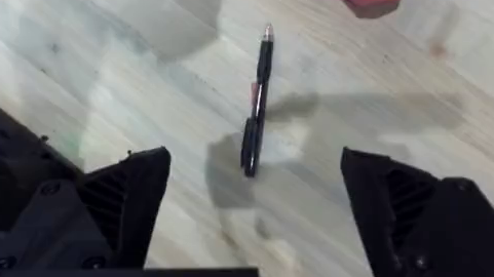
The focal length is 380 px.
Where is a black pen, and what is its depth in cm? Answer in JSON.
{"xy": [256, 101], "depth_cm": 35.3}
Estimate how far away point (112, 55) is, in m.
0.378
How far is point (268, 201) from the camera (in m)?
0.365
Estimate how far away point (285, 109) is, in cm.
35.6
